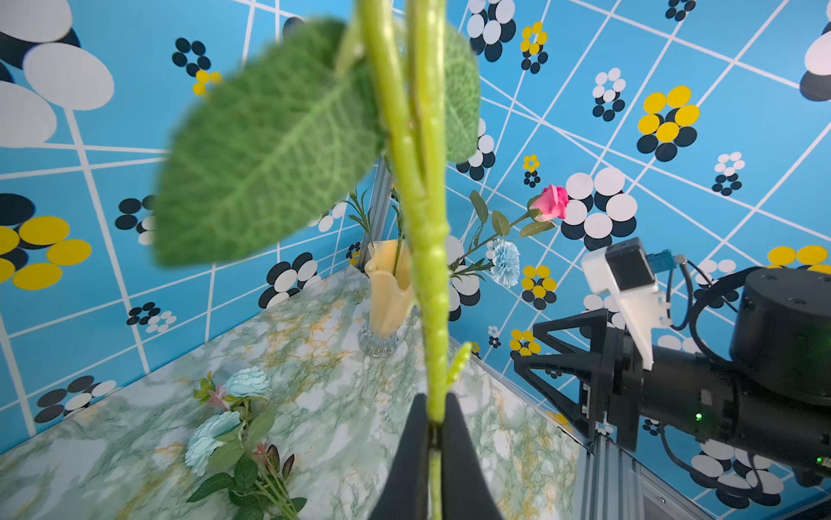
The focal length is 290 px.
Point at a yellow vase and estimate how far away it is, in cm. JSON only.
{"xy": [391, 297], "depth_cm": 53.7}
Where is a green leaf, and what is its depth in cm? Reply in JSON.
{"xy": [220, 481], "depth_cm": 39.9}
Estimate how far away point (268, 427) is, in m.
0.453
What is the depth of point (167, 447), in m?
0.428
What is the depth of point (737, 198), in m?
0.438
